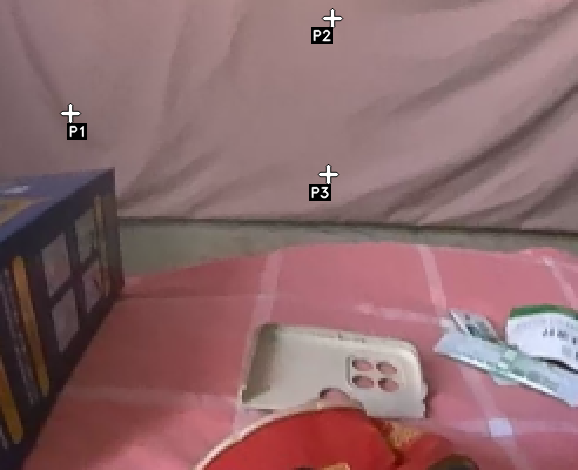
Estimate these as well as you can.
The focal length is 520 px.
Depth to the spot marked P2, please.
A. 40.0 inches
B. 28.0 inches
A.
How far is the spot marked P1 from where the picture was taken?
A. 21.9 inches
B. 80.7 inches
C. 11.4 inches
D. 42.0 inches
D.
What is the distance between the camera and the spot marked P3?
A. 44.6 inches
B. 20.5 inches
A.
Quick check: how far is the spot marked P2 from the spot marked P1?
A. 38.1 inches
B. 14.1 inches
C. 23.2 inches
C.
